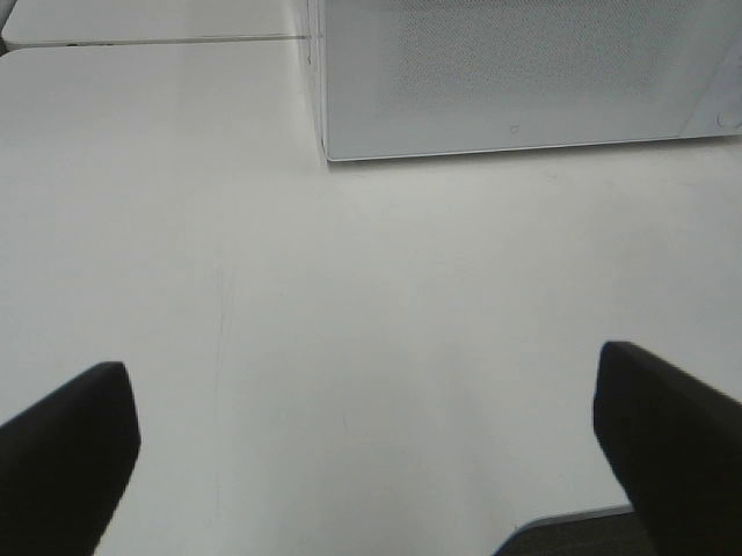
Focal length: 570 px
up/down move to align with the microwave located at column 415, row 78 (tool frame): 0.04m up
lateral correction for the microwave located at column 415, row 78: 0.04m right
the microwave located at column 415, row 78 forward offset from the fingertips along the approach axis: 0.37m
